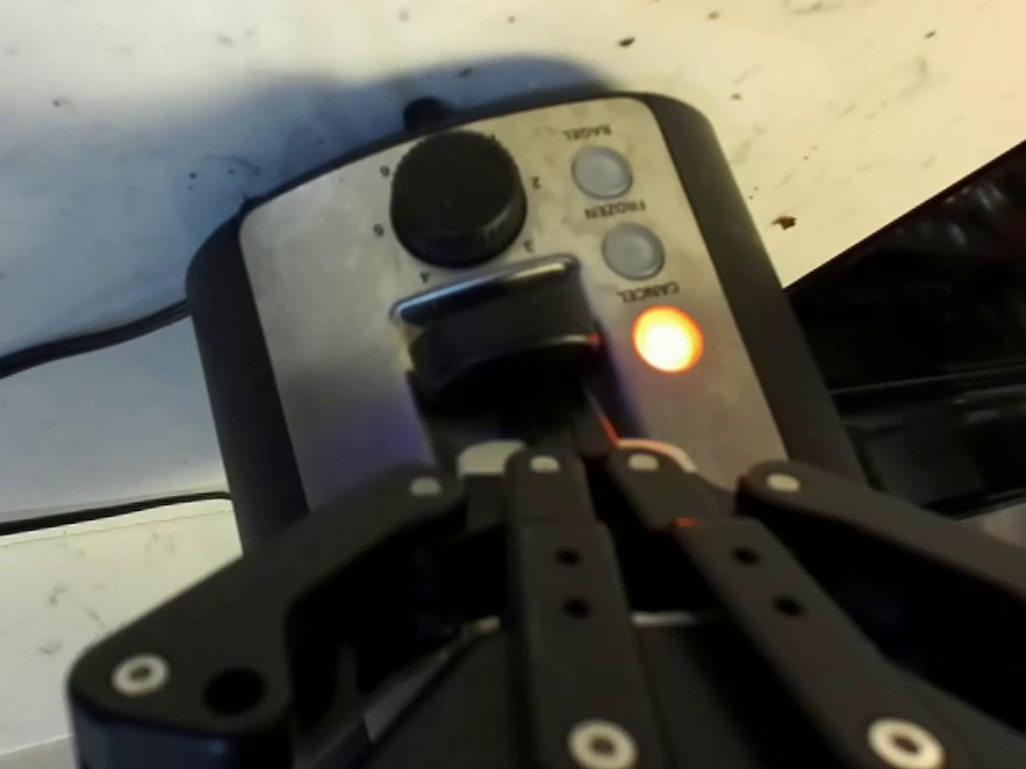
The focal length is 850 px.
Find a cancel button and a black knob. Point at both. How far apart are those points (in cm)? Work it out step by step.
Cancel button: pixel (666, 340), depth: about 15.7 cm
Black knob: pixel (457, 200), depth: about 15.5 cm
Gap across the image: about 4.6 cm
Depth gap = 15.7 - 15.5 = 0.2 cm
Total distance = sqrt(gap across the image^2 + depth gap^2) = sqrt(4.6^2 + 0.2^2) = 4.6 cm
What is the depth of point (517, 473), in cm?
12.5
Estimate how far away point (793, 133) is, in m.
0.274
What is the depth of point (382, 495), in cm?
11.7
